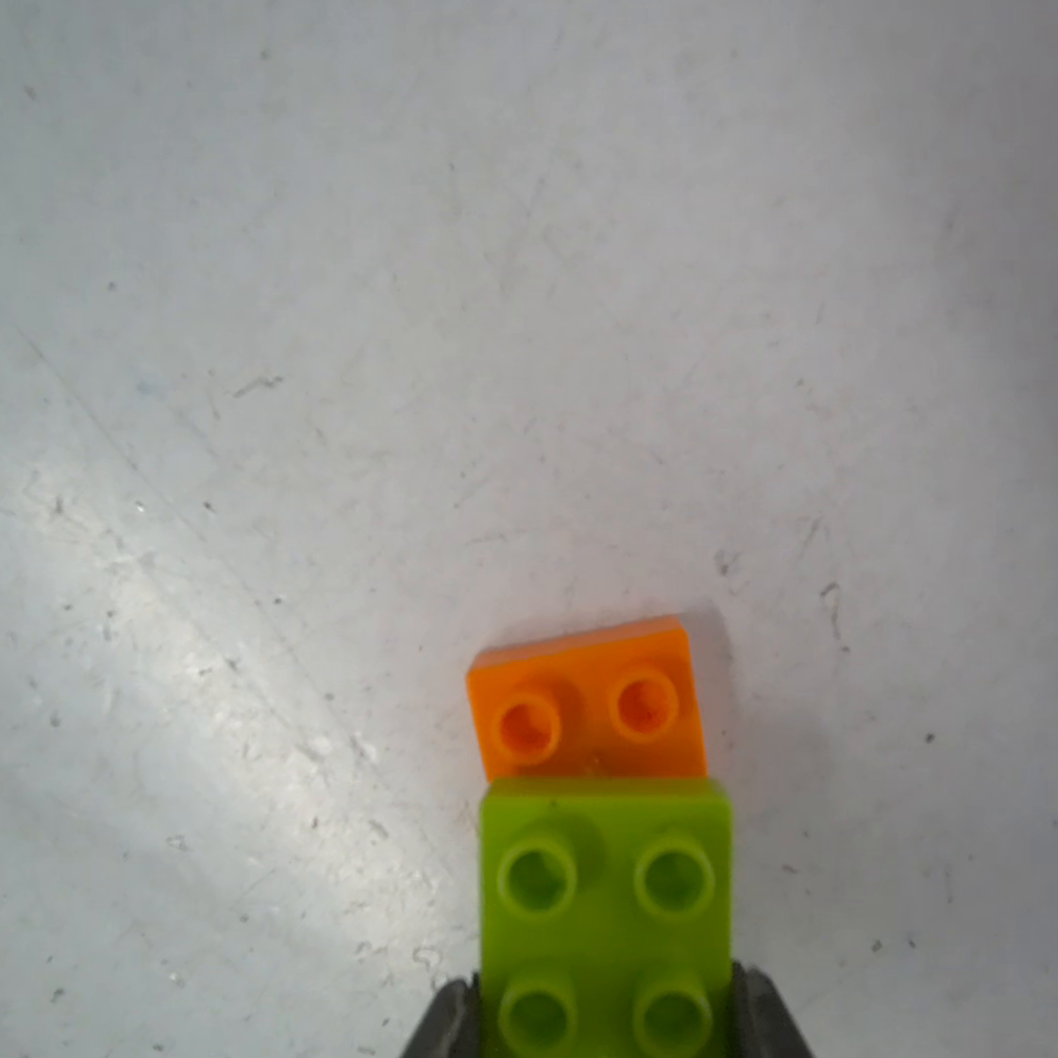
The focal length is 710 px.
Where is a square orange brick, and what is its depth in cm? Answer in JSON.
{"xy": [585, 700], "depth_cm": 9.8}
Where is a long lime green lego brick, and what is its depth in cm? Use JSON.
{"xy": [607, 928], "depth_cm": 8.2}
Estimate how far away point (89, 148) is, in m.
0.093
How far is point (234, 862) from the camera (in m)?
0.110
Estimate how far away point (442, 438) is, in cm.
10.1
